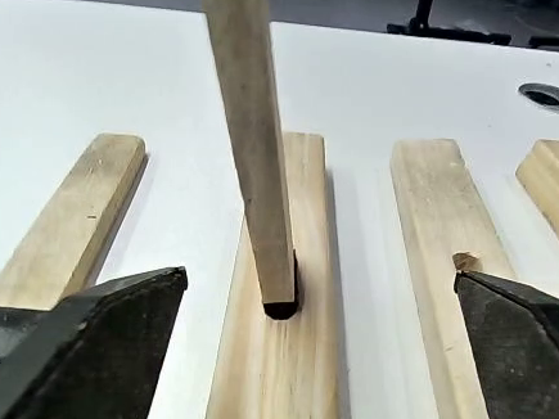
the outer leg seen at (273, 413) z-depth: 11 centimeters
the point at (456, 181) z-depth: 19 centimeters
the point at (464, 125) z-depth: 28 centimeters
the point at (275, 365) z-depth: 12 centimeters
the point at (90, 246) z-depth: 17 centimeters
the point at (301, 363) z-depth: 12 centimeters
